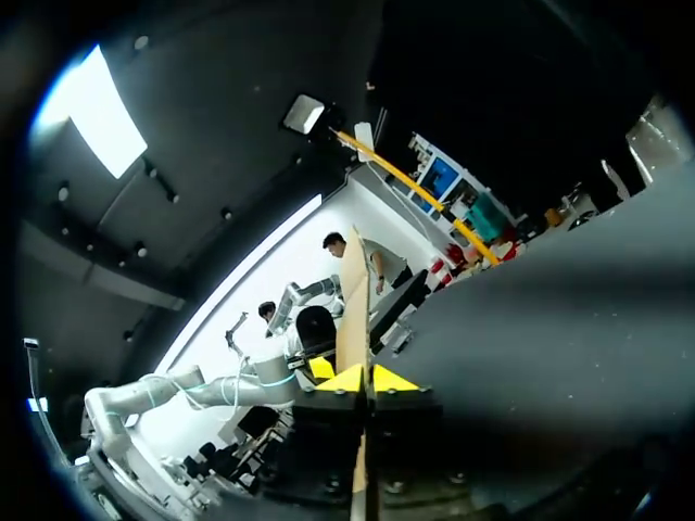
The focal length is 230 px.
**Question:** Pixel <230, 268> is how far from the camera in m? Roughly is fine. Return JSON.
**Answer:** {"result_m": 3.1}

**Question:** Pixel <244, 301> is how far from the camera in m? Roughly is fine. Return JSON.
**Answer:** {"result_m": 3.0}

**Question:** Pixel <323, 283> is how far from the camera in m? Roughly is fine. Return JSON.
**Answer:** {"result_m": 1.6}

**Question:** Pixel <331, 114> is how far from the camera in m? Roughly is fine. Return JSON.
**Answer:** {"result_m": 1.0}

**Question:** Pixel <193, 238> is how far from the camera in m? Roughly is fine. Return JSON.
**Answer:** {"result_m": 2.5}

**Question:** Pixel <443, 361> is how far from the camera in m? Roughly is fine. Return JSON.
**Answer:** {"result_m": 0.4}

**Question:** From where this photo was taken, how far away is pixel <265, 160> in m? Roughly is fine. Return JSON.
**Answer:** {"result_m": 2.6}

